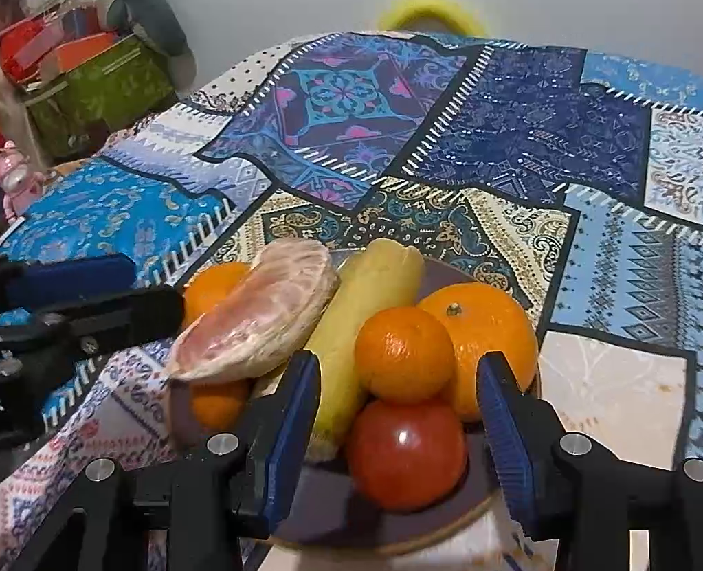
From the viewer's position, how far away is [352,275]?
196mm

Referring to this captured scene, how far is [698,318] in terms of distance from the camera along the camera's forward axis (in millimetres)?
197

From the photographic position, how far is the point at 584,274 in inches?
9.82

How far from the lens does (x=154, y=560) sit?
16.5 cm

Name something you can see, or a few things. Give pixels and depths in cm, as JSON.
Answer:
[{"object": "dark plate", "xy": [455, 519], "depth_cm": 14.7}, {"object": "mandarin", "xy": [404, 354], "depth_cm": 14.6}, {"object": "red tomato", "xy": [406, 455], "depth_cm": 14.5}]

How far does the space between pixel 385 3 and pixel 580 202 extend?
1.060 meters

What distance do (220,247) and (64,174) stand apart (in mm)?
812

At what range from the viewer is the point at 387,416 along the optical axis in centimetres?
15.5

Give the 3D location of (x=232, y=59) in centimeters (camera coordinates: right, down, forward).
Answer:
(-44.0, -78.7, 131.4)

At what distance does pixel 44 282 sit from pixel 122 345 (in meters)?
0.060

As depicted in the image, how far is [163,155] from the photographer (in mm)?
402

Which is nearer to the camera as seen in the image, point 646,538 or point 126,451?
point 646,538

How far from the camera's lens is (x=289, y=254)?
8.55 inches

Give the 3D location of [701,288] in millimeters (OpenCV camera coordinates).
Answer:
(238, 6, 219)

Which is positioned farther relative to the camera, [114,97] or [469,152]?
[114,97]

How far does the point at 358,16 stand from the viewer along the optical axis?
1.079 m

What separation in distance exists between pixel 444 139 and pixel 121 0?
1386 mm

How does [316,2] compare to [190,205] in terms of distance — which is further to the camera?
[316,2]
